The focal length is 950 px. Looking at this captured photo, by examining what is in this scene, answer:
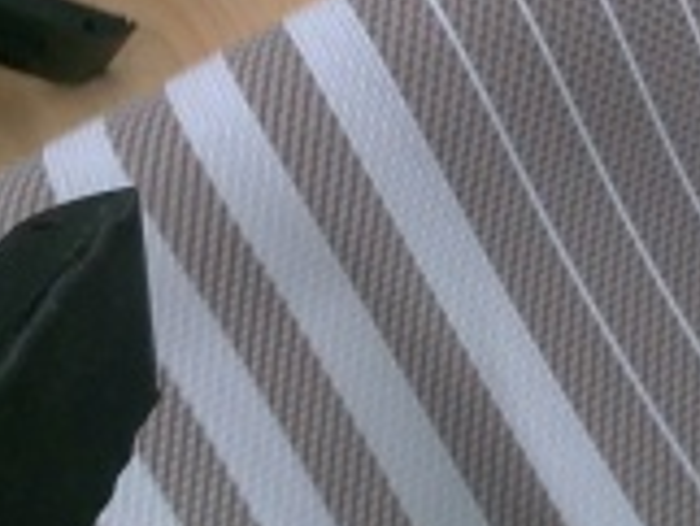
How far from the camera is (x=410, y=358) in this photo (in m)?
0.18

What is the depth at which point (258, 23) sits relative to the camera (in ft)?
0.77

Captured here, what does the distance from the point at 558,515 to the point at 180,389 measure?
7.2 centimetres

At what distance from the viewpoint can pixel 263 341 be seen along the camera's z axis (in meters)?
0.18

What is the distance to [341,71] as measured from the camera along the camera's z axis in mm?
175

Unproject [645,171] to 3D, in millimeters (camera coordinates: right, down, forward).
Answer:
(58, -18, 181)

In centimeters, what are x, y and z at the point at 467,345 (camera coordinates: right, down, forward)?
(2.2, 1.5, 17.8)

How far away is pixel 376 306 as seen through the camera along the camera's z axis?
0.590 ft

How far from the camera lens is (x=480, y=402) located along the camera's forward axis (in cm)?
17.6

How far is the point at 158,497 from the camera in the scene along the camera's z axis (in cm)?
17.9

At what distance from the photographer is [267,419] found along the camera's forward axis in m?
0.18

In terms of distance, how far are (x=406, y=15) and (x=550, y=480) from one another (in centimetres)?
8.9

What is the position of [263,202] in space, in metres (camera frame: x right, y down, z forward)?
(-0.016, -0.012, 0.177)

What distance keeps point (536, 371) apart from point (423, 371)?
0.83 inches

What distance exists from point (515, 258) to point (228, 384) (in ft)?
0.19

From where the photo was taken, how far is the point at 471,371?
17.7 centimetres

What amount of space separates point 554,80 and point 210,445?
0.09 metres

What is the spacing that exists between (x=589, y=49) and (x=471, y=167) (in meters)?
0.03
